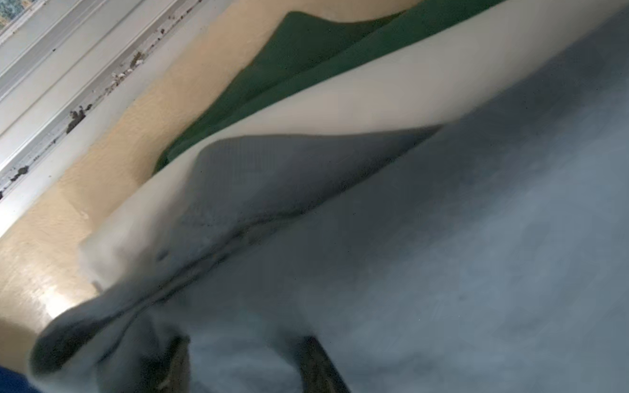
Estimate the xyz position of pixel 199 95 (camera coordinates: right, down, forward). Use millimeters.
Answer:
(-49, -41, 127)

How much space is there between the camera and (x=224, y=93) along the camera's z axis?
129 mm

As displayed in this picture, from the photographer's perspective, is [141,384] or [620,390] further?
[620,390]

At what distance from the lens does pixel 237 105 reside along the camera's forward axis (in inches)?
5.02

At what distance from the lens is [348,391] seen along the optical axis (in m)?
0.08

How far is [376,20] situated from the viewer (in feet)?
0.50

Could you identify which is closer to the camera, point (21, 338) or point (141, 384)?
point (141, 384)

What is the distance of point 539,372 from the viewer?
0.405ft

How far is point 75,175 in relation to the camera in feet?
0.37

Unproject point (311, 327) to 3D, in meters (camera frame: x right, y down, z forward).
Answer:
(-0.002, 0.034, 0.094)

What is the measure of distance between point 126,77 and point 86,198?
2.16 inches

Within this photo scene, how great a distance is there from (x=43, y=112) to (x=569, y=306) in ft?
0.69

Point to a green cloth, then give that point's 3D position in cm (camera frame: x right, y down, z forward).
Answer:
[349, 34], at (1.4, -6.9, 14.6)

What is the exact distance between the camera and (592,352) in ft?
0.41

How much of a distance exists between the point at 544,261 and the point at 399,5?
0.11m

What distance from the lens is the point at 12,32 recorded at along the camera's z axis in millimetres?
130

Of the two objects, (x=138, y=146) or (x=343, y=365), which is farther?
(x=138, y=146)
